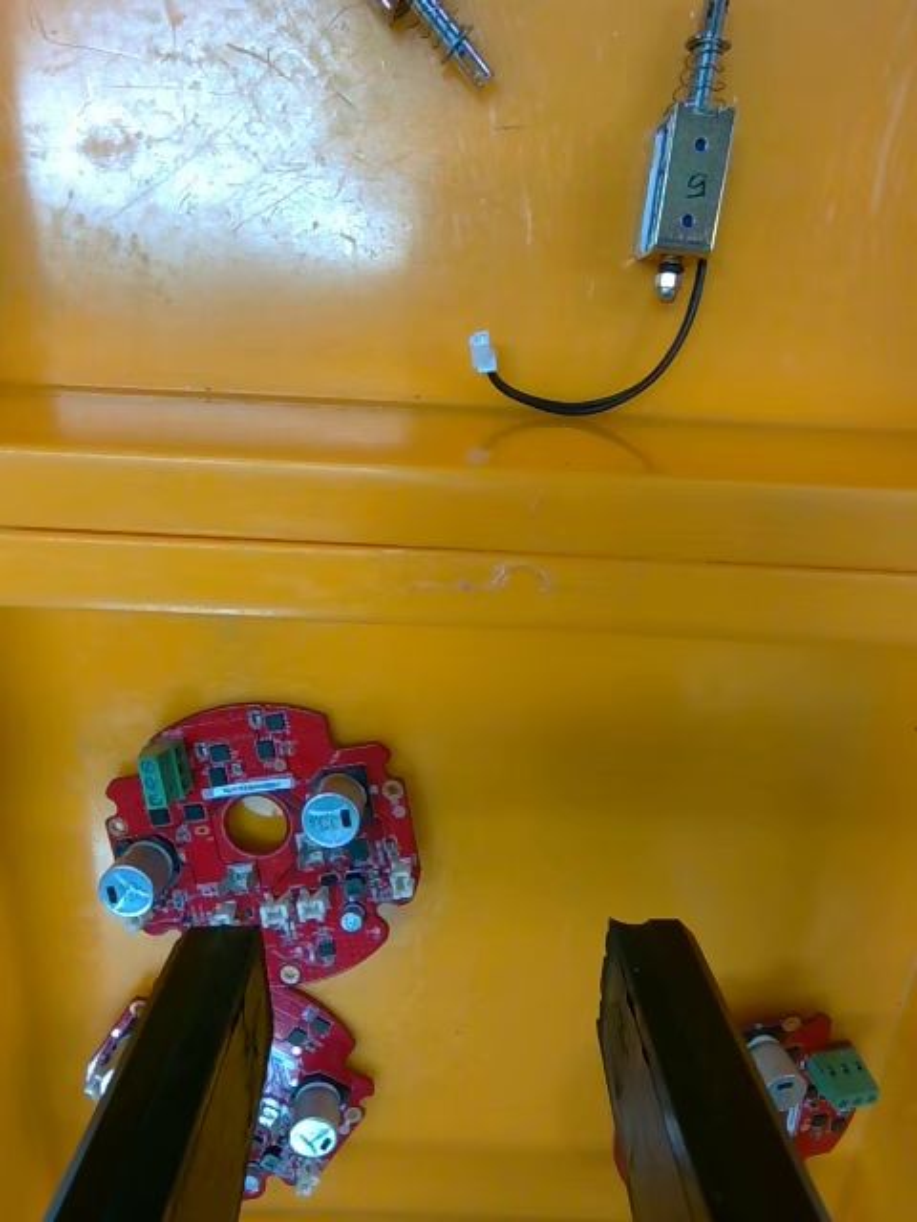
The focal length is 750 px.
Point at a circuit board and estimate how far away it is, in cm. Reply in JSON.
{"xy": [348, 837], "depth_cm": 20.4}
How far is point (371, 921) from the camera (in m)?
0.23
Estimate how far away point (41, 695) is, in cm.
21.7
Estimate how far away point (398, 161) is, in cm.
17.3
